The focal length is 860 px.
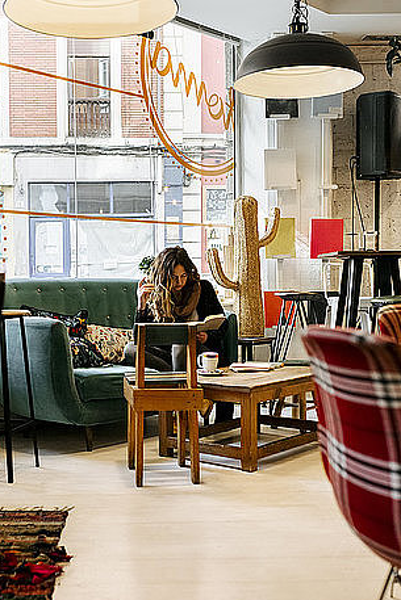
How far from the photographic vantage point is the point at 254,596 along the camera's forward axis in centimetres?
261

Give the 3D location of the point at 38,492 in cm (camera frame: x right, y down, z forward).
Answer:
(-73, 87, 387)

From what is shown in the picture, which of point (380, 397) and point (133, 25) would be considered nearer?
point (380, 397)

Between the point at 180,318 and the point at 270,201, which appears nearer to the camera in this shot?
the point at 180,318

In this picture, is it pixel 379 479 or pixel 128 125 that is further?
pixel 128 125

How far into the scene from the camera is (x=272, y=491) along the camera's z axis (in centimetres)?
390

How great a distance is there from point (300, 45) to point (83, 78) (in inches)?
87.4

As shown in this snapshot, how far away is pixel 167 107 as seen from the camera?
6.76m

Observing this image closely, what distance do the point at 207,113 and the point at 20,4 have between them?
365 cm

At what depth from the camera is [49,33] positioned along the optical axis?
375 cm

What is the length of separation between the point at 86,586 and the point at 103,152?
4122mm

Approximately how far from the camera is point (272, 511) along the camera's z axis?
3567 millimetres

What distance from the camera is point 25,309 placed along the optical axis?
207 inches

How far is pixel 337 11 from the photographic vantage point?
6.70 m

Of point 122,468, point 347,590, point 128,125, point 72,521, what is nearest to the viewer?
point 347,590

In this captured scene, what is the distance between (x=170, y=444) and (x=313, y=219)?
3.07m

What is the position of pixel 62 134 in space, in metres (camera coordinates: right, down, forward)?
(-0.96, -1.16, 6.07)

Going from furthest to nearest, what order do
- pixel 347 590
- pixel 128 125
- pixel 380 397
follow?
pixel 128 125 > pixel 347 590 > pixel 380 397

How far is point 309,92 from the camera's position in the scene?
16.3ft

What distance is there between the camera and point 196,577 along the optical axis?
2.78m

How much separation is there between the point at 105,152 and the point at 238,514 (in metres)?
3.50

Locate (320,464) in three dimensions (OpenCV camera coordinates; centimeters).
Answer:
(63, 86, 451)

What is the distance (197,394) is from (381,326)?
175 centimetres
